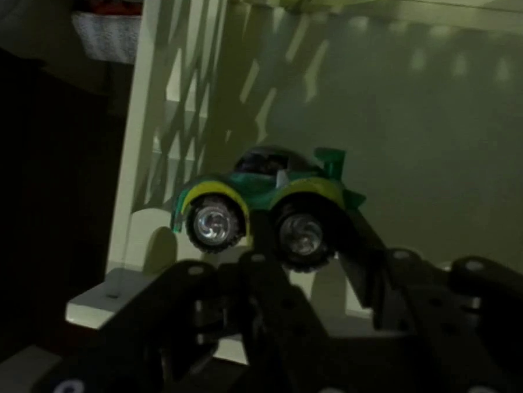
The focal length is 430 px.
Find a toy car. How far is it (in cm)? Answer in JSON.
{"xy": [275, 183], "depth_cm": 17.3}
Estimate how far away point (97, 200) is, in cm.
255.3
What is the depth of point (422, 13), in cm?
47.8
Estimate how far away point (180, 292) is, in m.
0.110
